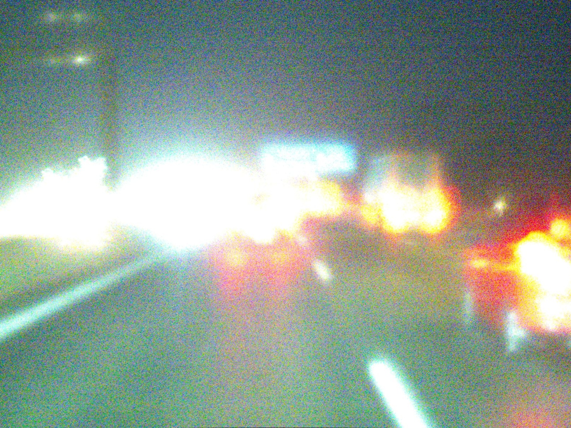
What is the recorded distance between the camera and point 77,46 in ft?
129

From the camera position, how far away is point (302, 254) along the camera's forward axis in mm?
34312

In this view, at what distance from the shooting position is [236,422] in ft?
27.0

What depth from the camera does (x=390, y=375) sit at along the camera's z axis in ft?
34.6

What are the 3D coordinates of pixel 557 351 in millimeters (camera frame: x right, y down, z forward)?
(2128, 1066, 9587)

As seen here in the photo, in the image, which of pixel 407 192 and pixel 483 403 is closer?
pixel 483 403

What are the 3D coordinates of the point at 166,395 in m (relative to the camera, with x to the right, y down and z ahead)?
(-0.91, 1.38, 9.32)

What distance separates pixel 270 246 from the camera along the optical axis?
34.2 m

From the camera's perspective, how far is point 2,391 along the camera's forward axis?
9441 mm

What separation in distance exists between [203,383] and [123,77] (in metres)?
30.2

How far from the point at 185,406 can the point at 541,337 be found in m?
3.14

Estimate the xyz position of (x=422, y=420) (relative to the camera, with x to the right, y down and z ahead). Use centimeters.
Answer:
(93, 140, 835)

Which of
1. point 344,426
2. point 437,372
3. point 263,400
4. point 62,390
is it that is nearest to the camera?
point 344,426

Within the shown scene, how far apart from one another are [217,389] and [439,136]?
2138 inches

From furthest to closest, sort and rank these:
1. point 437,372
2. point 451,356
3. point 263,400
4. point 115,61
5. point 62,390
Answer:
point 115,61 > point 451,356 > point 437,372 > point 62,390 > point 263,400

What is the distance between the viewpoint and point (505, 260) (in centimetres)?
1161

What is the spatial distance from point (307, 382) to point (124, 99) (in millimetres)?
30377

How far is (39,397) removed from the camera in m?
9.23

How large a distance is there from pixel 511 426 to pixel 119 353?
15.8ft

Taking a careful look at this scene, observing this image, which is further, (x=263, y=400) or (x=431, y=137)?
(x=431, y=137)

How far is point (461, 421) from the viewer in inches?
328

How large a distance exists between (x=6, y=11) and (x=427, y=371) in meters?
32.7

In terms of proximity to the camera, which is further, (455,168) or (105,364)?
(455,168)
